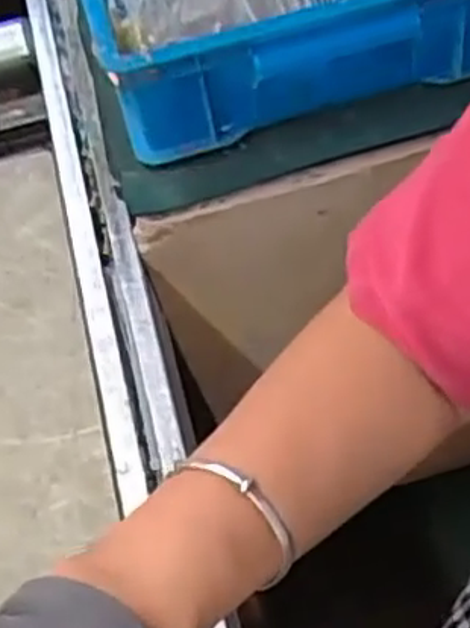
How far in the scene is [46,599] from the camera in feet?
0.954

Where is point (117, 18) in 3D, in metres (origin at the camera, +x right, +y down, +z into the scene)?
(-0.070, -0.179, 0.573)

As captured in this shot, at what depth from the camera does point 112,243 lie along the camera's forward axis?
0.603 m

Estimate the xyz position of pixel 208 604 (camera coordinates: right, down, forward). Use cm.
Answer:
(-0.9, 10.2, 31.1)

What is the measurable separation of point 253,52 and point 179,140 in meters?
0.077

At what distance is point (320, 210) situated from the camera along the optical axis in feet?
1.968

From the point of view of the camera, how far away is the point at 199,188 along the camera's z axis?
0.578 meters

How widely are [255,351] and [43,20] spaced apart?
1.041 ft

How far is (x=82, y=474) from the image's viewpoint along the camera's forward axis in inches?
19.92

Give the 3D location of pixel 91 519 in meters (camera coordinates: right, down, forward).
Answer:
(-0.077, 0.112, 0.489)

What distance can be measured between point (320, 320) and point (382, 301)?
37 mm

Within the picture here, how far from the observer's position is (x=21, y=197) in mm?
627

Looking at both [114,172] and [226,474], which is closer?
[226,474]

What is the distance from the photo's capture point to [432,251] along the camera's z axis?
0.361m

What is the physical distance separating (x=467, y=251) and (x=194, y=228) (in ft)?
0.876

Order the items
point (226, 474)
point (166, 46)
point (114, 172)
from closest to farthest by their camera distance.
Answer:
1. point (226, 474)
2. point (166, 46)
3. point (114, 172)

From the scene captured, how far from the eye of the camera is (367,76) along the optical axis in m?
0.578

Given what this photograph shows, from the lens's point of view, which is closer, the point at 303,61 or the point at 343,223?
the point at 303,61

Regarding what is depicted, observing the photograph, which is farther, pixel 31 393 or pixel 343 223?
pixel 343 223

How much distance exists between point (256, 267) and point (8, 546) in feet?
0.841

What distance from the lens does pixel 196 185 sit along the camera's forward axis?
0.581m

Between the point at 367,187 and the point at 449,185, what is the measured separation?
242mm

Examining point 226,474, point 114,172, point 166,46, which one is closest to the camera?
point 226,474
